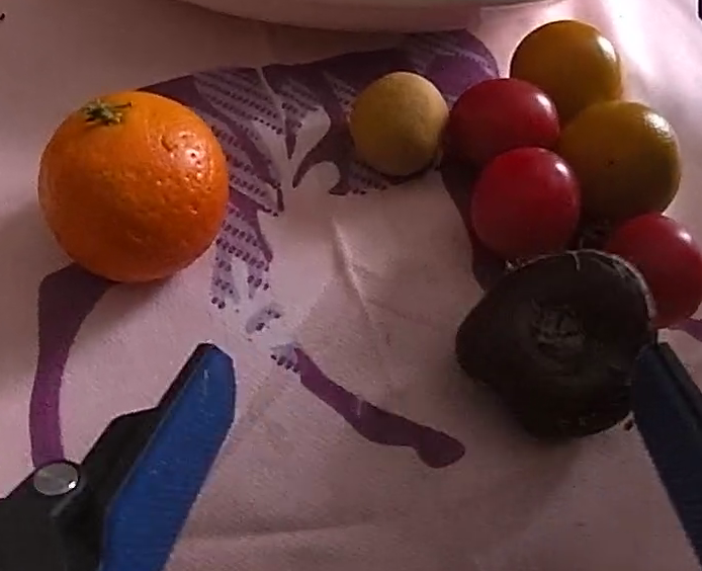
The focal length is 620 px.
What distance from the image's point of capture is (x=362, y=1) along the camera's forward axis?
0.159 m

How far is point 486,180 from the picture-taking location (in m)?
0.151

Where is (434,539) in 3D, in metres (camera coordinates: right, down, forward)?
(0.016, 0.054, 0.123)

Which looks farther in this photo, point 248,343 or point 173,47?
point 173,47

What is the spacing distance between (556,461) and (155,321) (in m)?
0.098

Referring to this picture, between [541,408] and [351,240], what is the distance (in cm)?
6.5

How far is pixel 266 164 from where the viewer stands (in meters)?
0.170

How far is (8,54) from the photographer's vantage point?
180 mm

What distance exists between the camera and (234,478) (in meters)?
0.126

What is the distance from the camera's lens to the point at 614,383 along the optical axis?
12.3 centimetres

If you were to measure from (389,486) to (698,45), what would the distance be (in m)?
0.237

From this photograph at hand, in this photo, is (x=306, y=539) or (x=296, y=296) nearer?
(x=306, y=539)

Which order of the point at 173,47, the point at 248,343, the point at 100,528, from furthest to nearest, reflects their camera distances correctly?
the point at 173,47
the point at 248,343
the point at 100,528

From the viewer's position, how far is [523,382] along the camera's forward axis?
5.02 inches

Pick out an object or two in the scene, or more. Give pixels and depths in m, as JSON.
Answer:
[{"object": "small tan fruit", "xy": [399, 123], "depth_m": 0.160}, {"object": "dark brown fruit", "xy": [558, 343], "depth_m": 0.125}]

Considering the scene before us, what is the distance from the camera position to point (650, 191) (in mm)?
152

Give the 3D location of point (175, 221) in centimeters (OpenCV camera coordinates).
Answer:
(-3.8, -1.3, 13.0)

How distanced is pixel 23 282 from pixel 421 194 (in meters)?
0.110
